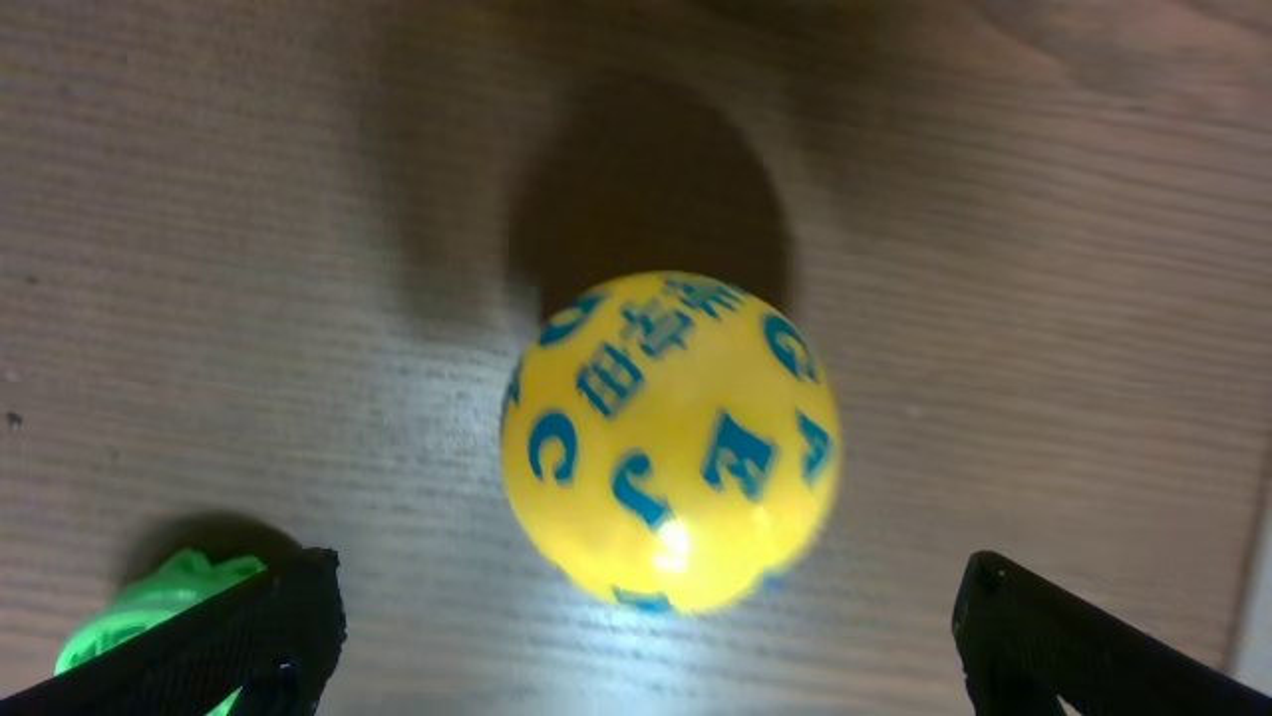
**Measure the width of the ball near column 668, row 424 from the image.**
I'd estimate 5.8 cm.

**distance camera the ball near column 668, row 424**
The camera is 9.8 cm from the ball near column 668, row 424.

